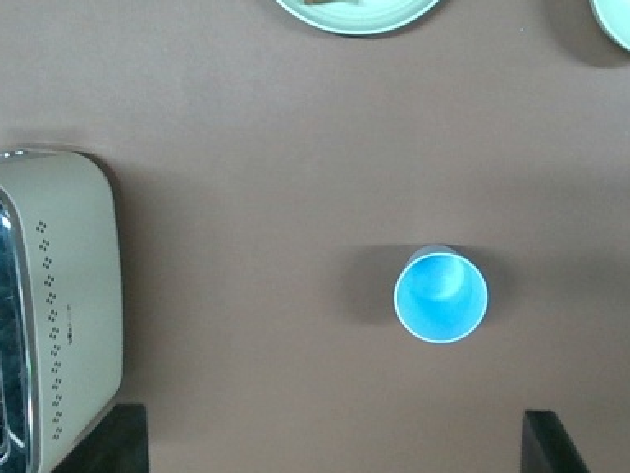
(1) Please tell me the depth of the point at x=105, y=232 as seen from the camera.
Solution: 58.2 centimetres
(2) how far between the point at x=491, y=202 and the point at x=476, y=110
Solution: 8.7 centimetres
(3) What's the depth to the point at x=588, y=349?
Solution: 60.2 centimetres
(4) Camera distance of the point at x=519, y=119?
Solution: 56.7 centimetres
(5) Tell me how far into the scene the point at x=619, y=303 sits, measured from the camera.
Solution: 59.0 centimetres
